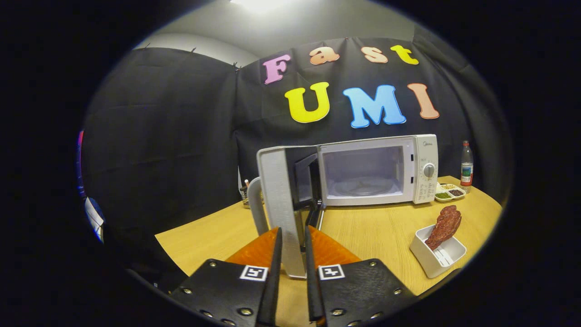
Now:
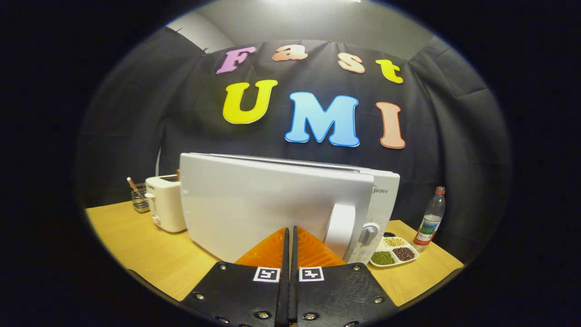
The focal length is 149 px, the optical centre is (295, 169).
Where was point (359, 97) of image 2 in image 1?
[394, 84]
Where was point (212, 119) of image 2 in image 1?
[284, 123]
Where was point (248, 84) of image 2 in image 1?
[303, 89]
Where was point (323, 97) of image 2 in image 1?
[368, 89]
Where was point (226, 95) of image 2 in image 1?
[288, 101]
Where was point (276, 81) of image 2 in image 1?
[327, 83]
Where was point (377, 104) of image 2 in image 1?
[409, 86]
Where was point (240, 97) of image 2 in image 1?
[302, 101]
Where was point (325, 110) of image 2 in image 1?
[373, 99]
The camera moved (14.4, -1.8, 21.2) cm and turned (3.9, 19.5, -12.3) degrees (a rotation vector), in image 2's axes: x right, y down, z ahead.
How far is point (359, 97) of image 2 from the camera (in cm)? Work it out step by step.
Match in image 1: (394, 84)
Lens distortion: too large to triangulate
Depth ≈ 62.5 cm
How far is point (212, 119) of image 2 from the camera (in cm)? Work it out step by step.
Match in image 1: (284, 123)
Lens distortion: too large to triangulate
Depth ≈ 67.5 cm
